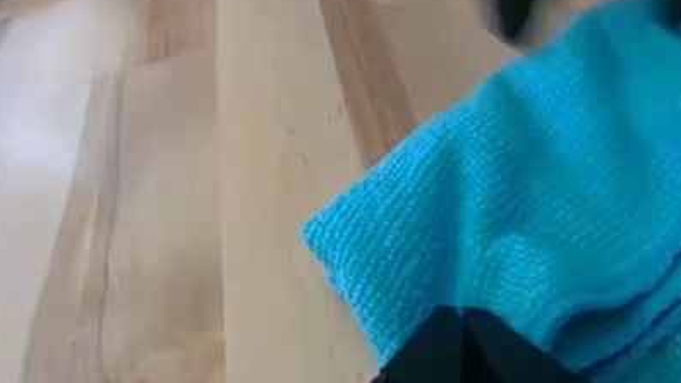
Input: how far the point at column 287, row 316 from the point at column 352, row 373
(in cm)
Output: Going straight from the point at column 287, row 316 to the point at column 352, row 373 covers 2.4 cm.
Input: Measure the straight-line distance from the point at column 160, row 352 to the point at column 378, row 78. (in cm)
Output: Taking depth into account, the point at column 160, row 352 and the point at column 378, row 78 are 10.4 cm apart.
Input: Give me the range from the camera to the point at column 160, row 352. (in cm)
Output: The distance from the camera to the point at column 160, row 352 comes out to 14.6 cm.
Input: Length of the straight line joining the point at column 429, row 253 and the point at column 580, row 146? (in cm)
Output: The Euclidean distance from the point at column 429, row 253 to the point at column 580, row 146 measures 3.9 cm.
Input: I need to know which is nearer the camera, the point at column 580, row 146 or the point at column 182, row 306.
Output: Checking the point at column 580, row 146 against the point at column 182, row 306, the one with less depth is the point at column 580, row 146.
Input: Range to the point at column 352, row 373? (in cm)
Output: The estimated depth of the point at column 352, row 373 from the camera is 12.2 cm.
